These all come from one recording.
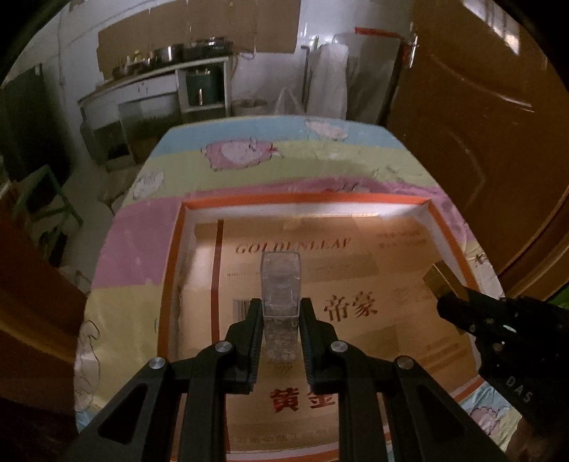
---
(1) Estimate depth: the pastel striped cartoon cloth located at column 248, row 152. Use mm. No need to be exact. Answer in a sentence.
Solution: From where the picture was taken, the pastel striped cartoon cloth located at column 248, row 152 is about 323 mm away.
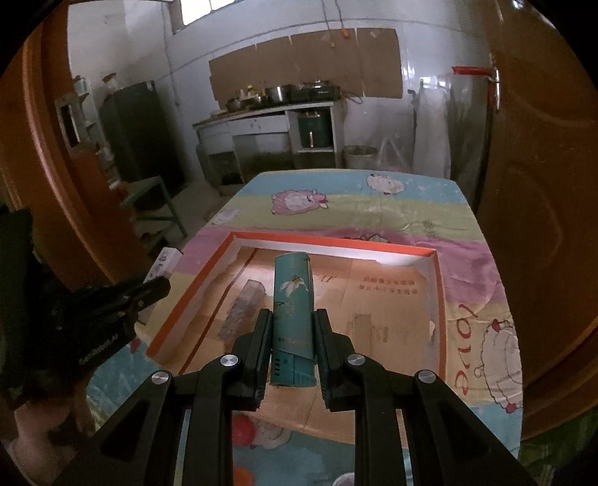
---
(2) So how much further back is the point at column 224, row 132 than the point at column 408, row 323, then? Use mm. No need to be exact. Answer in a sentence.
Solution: The distance from the camera to the point at column 224, row 132 minus the distance to the point at column 408, row 323 comes out to 1406 mm.
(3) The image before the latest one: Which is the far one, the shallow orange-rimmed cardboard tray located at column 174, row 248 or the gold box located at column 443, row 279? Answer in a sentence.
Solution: Between the shallow orange-rimmed cardboard tray located at column 174, row 248 and the gold box located at column 443, row 279, the greater distance from the camera belongs to the shallow orange-rimmed cardboard tray.
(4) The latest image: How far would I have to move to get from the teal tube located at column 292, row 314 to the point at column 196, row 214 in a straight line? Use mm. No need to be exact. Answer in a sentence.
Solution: A string stretched from the teal tube located at column 292, row 314 to the point at column 196, row 214 would measure 2045 mm.
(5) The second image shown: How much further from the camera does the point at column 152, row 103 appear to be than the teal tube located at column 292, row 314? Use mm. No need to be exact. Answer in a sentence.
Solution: The depth gap between the teal tube located at column 292, row 314 and the farther point at column 152, row 103 is 1689 mm.
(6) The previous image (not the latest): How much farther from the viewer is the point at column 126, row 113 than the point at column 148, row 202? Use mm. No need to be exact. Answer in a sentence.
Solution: The extra depth of the point at column 126, row 113 over the point at column 148, row 202 is 845 mm.
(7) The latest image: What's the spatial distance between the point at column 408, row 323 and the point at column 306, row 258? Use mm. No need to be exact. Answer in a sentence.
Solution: The point at column 408, row 323 and the point at column 306, row 258 are 154 mm apart.
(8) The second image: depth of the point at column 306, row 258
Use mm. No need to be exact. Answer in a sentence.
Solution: The point at column 306, row 258 is at a depth of 145 mm.
